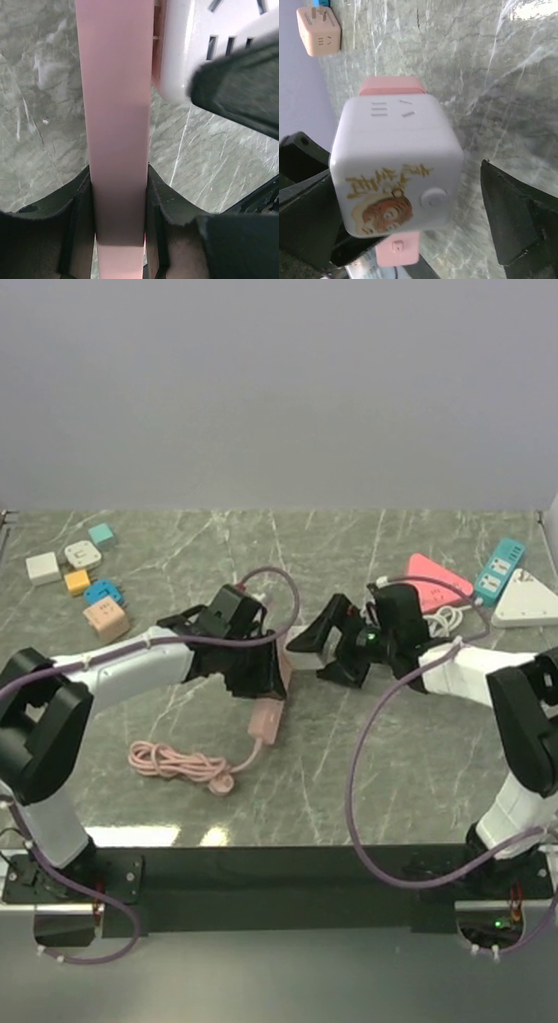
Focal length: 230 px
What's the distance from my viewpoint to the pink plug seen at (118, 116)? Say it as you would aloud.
Four inches
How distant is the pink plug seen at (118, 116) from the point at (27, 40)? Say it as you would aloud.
Four inches
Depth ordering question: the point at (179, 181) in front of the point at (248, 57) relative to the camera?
Nope
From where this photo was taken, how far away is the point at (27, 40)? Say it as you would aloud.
Five inches
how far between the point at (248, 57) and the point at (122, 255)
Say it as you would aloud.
Five inches
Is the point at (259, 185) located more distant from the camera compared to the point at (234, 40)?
Yep
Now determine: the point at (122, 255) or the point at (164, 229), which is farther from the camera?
The point at (122, 255)
